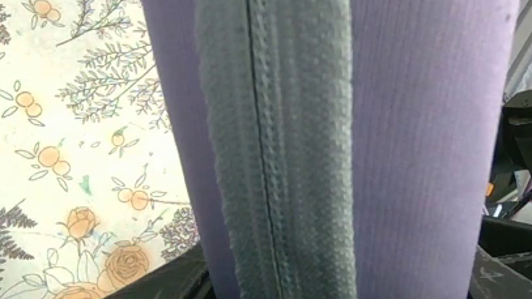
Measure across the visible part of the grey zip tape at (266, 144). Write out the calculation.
Real size ~ 1.7 cm
Edges: (215, 146), (351, 142)
Size in pixels = sqrt((351 - 215)**2 + (146 - 142)**2) = 136 px
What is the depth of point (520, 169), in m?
0.53
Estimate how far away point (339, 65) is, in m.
0.06
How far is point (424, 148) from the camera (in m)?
0.07
